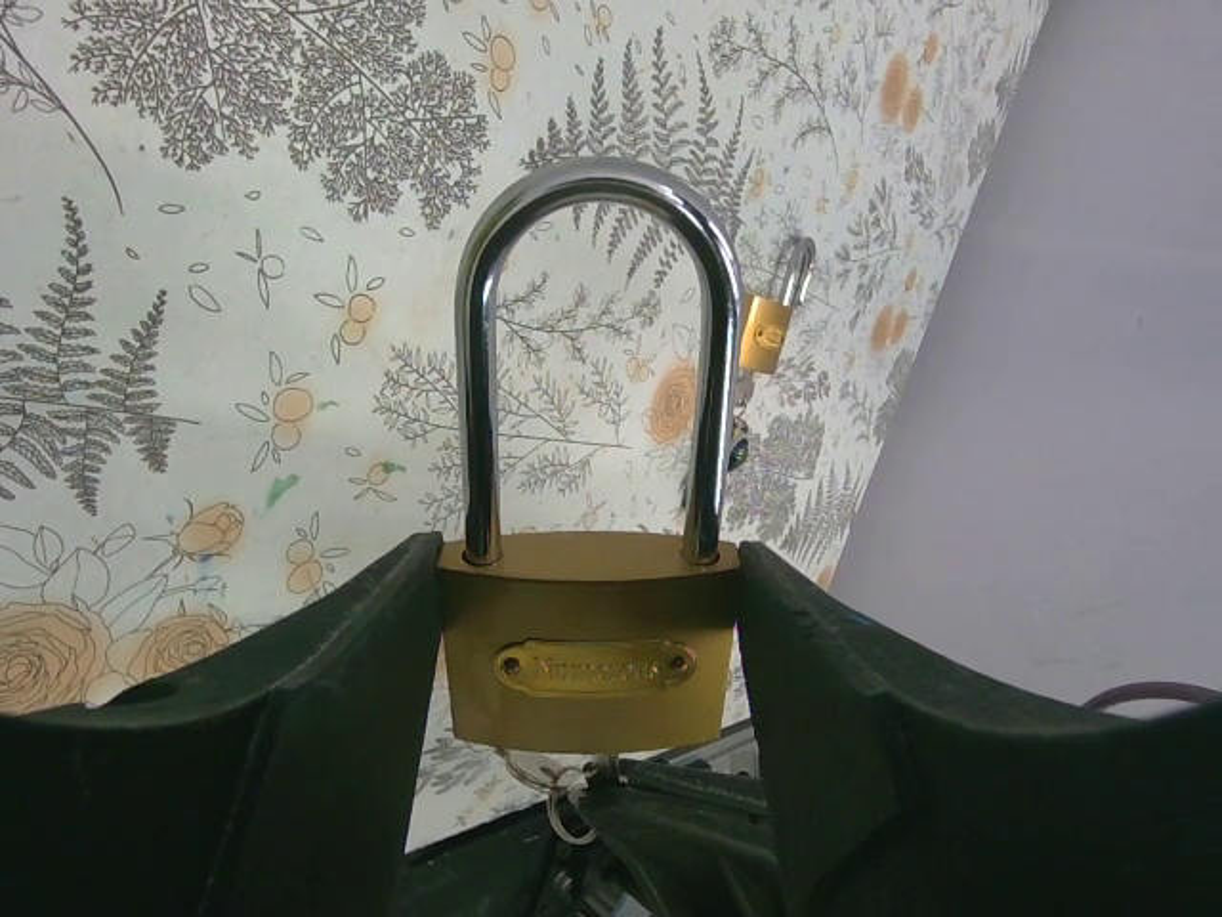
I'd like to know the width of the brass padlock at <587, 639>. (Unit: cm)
5
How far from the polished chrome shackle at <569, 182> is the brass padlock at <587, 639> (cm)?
8
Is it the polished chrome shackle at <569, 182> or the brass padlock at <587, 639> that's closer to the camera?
polished chrome shackle
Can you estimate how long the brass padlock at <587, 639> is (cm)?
11
